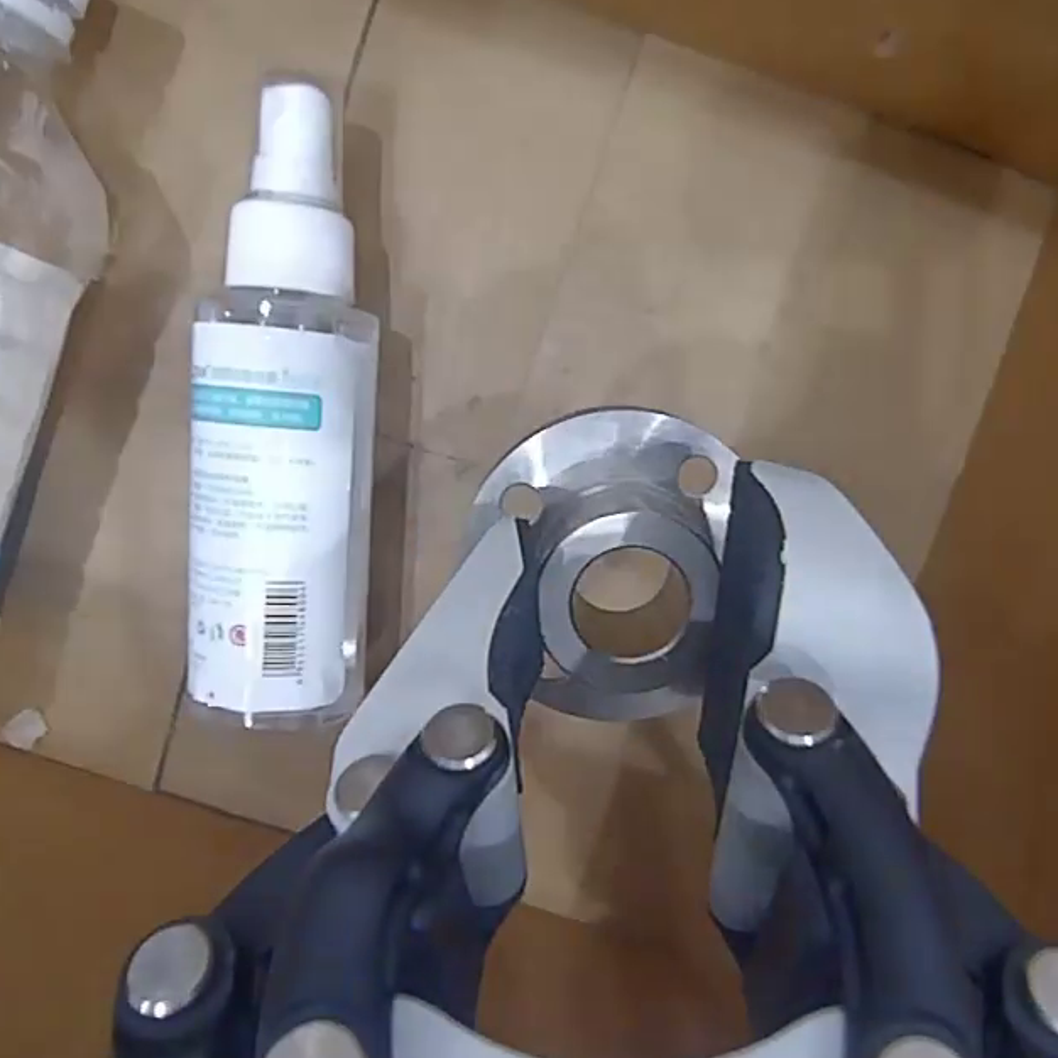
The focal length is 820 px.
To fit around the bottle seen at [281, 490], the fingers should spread 4 centimeters.
